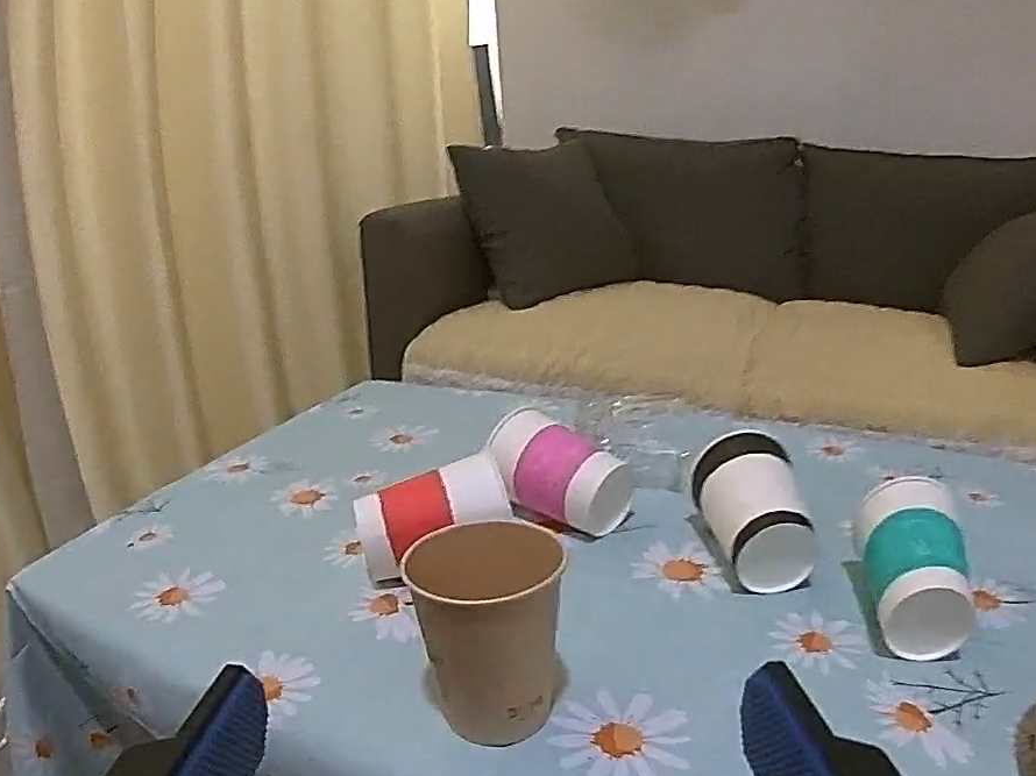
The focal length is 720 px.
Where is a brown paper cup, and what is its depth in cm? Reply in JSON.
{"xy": [503, 682], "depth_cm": 30.1}
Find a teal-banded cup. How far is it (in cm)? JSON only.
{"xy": [910, 545], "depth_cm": 34.4}
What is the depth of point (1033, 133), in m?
1.085
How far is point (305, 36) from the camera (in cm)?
116.0
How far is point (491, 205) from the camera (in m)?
1.239
